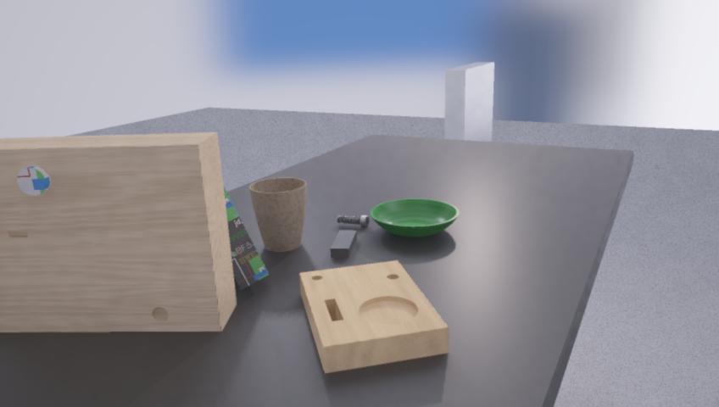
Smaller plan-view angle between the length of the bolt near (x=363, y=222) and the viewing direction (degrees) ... 70
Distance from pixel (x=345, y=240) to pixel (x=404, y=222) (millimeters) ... 107
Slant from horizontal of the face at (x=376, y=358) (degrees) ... 90
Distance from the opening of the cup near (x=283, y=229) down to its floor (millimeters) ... 74
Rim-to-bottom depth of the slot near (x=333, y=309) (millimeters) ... 16
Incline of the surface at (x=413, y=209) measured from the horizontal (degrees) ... 45
